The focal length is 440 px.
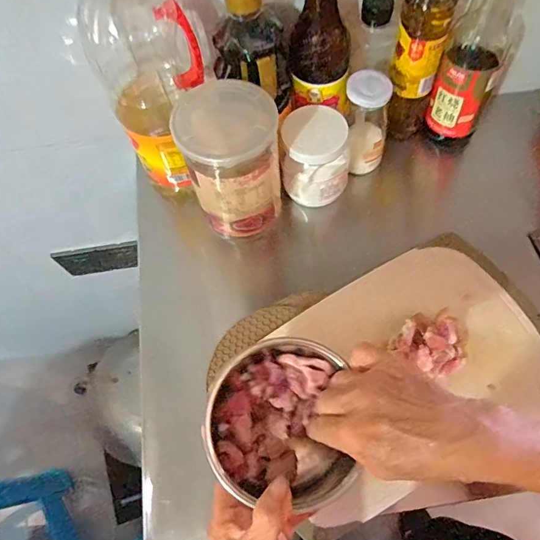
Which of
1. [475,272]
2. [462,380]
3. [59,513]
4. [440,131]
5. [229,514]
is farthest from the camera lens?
[59,513]

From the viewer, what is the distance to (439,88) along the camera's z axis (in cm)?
52.6

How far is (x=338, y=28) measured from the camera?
0.46 meters

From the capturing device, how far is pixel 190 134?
0.45 meters

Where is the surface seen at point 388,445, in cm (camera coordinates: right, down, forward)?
(7.5, 11.1, 26.7)

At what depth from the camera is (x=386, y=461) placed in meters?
0.27

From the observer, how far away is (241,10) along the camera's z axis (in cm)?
42.3

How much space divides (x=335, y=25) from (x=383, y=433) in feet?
1.30

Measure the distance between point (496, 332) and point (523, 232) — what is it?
0.816 feet

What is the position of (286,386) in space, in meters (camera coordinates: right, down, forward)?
(0.014, 0.096, 0.353)

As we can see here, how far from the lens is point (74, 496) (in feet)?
3.62

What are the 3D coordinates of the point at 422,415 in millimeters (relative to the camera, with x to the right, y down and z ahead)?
(97, 92, 268)

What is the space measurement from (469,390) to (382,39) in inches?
15.30

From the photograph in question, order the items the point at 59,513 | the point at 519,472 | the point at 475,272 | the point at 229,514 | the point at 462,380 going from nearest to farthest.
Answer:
1. the point at 519,472
2. the point at 229,514
3. the point at 462,380
4. the point at 475,272
5. the point at 59,513

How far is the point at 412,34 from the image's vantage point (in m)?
0.48

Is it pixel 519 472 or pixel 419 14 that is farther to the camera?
pixel 419 14

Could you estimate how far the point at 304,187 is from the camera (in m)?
0.54

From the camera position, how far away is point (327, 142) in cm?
49.1

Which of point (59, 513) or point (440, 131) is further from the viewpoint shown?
point (59, 513)

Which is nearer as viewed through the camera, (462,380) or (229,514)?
(229,514)

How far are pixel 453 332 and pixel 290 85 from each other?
32.2 centimetres

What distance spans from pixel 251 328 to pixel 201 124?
219 millimetres

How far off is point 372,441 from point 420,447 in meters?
0.03
